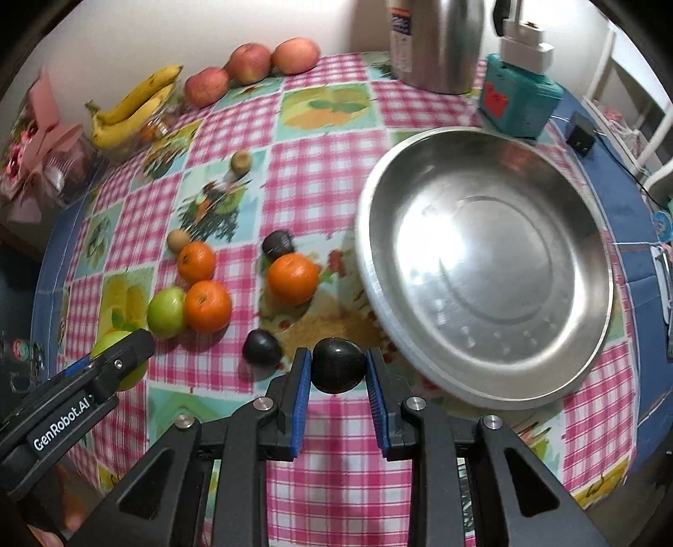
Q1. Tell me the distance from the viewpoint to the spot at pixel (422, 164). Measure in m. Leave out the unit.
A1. 0.194

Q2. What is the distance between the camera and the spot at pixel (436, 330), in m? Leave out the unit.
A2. 0.169

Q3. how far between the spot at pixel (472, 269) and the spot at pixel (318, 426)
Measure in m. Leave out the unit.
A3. 0.163

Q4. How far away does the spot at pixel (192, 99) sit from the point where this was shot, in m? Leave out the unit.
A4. 0.286

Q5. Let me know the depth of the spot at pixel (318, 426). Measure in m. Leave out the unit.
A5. 0.163

